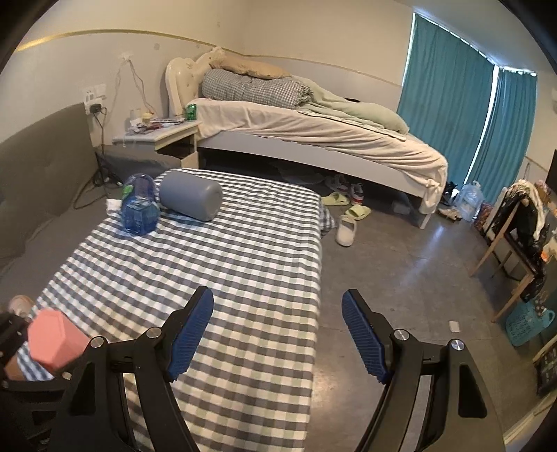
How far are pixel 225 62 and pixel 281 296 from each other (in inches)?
79.55

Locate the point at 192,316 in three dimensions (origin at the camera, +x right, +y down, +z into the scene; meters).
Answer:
(-0.038, 0.037, 0.085)

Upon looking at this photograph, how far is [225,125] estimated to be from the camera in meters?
1.330

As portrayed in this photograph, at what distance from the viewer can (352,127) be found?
1.194 m

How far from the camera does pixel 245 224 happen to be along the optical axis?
360 mm

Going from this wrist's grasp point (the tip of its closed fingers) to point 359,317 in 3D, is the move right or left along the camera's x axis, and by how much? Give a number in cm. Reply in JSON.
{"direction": "right", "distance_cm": 3.6}

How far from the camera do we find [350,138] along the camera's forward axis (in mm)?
1213

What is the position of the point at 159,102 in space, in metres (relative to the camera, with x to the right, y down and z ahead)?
(-0.881, -0.973, 1.197)

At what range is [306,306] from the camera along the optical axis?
0.248m

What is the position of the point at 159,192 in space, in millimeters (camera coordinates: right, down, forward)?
(-205, -70, 326)

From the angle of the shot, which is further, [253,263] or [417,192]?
[417,192]

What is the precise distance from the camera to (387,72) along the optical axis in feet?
6.198

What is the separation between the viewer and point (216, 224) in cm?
34.9

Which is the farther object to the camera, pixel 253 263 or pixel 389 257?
pixel 389 257

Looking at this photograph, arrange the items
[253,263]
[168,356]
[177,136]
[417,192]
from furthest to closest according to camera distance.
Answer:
1. [417,192]
2. [177,136]
3. [253,263]
4. [168,356]

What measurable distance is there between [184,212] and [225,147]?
4.015ft

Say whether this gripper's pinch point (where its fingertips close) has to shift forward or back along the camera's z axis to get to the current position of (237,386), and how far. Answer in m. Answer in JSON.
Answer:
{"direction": "forward", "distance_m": 0.034}

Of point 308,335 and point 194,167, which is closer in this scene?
point 308,335

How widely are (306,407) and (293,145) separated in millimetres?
1375

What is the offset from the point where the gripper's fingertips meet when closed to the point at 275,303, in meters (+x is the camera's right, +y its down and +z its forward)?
(-0.005, 0.047, 0.118)

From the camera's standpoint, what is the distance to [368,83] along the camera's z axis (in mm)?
2035

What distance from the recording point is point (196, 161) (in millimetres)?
1385

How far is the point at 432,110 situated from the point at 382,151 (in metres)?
2.015

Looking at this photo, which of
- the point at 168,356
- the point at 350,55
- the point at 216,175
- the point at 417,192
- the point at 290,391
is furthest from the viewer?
the point at 350,55

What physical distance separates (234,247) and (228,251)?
0.011 meters

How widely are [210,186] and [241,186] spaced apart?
0.481 feet

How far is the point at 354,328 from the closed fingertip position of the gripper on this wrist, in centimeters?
5.2
